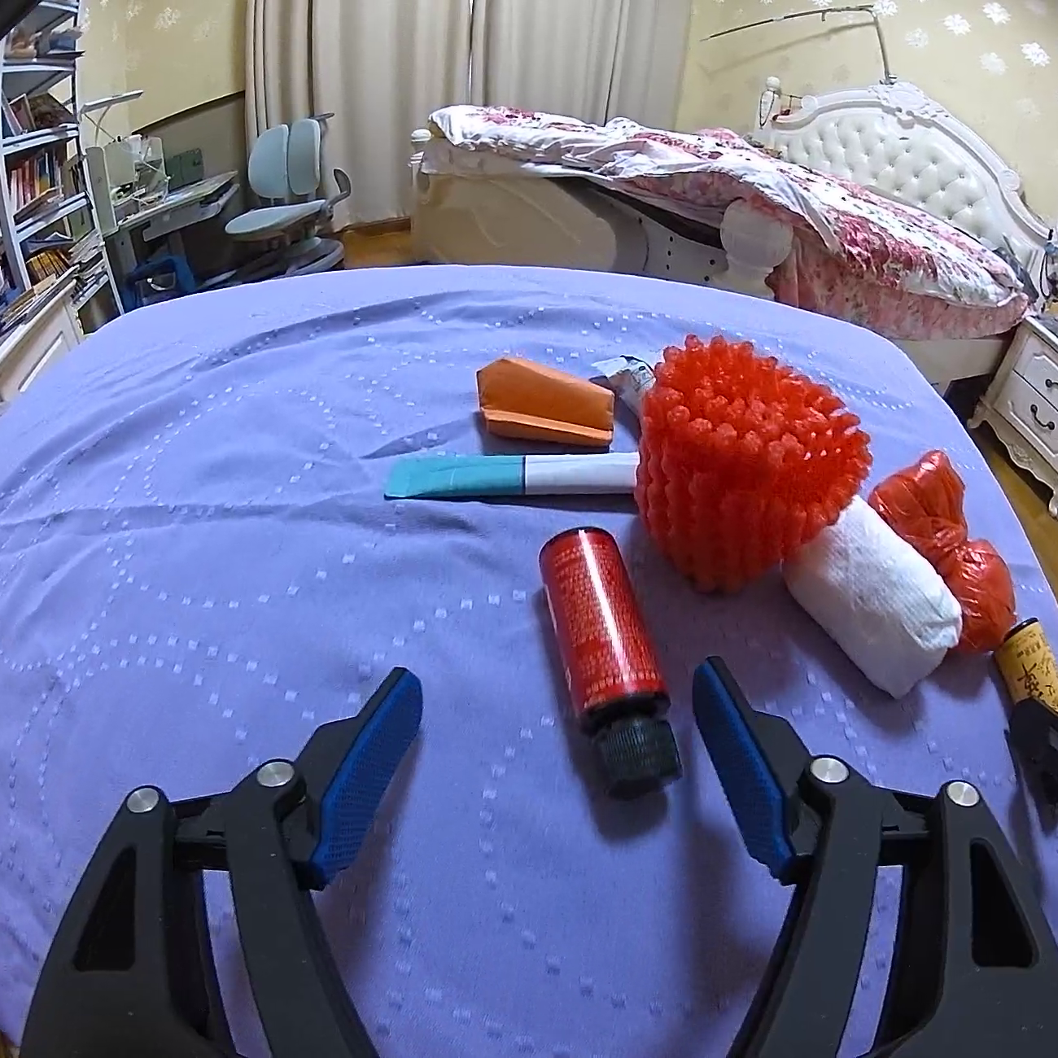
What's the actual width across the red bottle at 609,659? 0.022 meters.
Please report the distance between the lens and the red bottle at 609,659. 0.114 meters.
